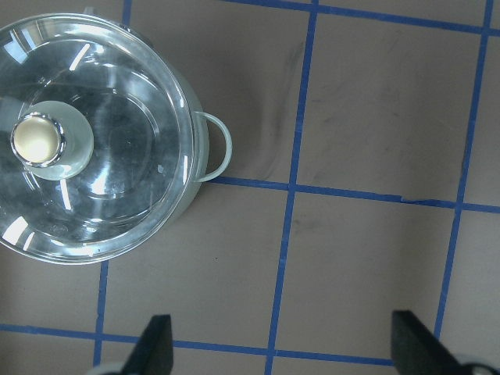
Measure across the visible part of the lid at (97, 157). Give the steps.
Physical span ≈ 23.8 cm
Edge pixels: (97, 17), (97, 260)
Span in the image = 260 - 17 = 243 px
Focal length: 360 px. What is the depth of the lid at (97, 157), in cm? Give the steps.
Distance = focal length * physical span / span in the image = 360 * 23.8 / 243 = 35.3 cm
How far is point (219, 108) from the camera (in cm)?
48.3
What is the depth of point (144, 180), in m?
0.40
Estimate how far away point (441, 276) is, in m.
0.52
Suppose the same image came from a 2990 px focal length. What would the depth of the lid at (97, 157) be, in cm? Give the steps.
Distance = focal length * physical span / span in the image = 2990 * 23.8 / 243 = 292.8 cm
